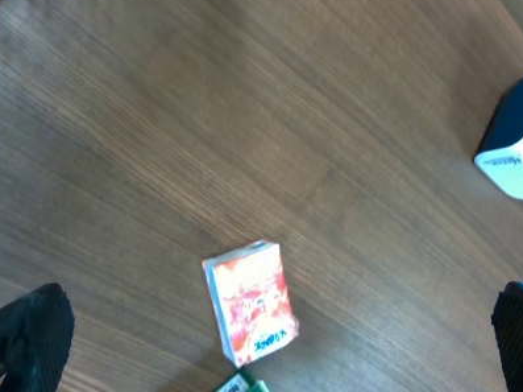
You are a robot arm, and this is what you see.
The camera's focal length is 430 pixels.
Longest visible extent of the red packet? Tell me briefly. About 74 mm.
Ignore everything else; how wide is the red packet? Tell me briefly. Maybe 52 mm.
